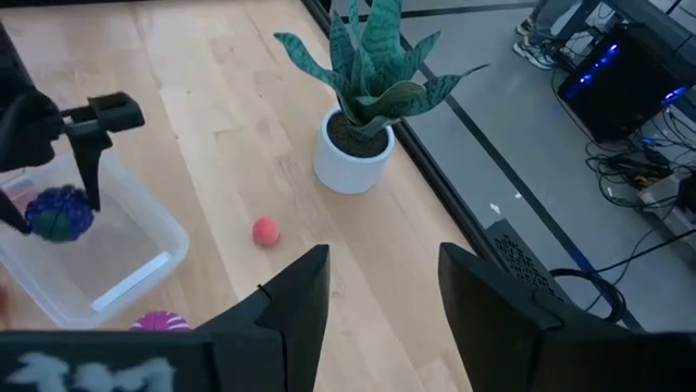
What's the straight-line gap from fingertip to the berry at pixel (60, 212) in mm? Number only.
327

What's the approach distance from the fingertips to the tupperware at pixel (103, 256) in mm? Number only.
222

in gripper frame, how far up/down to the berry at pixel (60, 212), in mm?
down: 63

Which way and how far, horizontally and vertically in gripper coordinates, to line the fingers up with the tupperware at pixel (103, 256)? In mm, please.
left: 268 / down: 129

